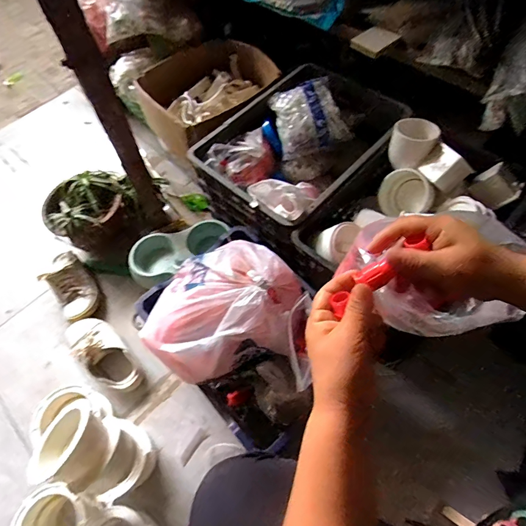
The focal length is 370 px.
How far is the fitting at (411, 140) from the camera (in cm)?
86.1
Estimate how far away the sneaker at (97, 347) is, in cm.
90.9
